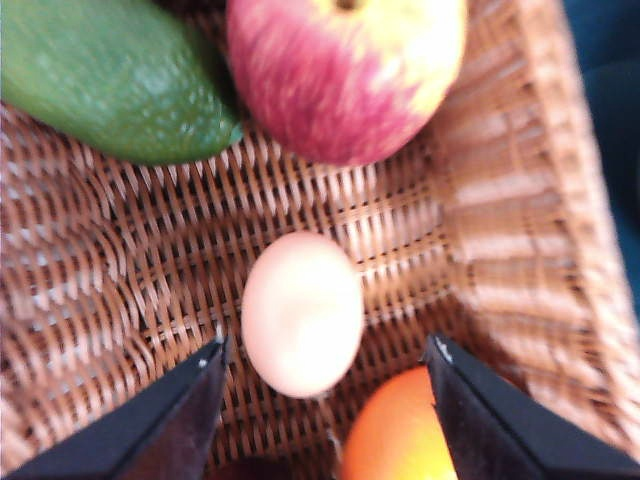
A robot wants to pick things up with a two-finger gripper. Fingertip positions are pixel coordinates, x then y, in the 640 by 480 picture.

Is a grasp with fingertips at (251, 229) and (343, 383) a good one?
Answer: Yes

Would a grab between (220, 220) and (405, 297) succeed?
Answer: Yes

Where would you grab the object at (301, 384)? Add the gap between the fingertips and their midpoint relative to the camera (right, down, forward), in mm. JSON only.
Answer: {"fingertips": [[217, 303], [381, 307]], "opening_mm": 64, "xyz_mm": [-13, 26, 178]}

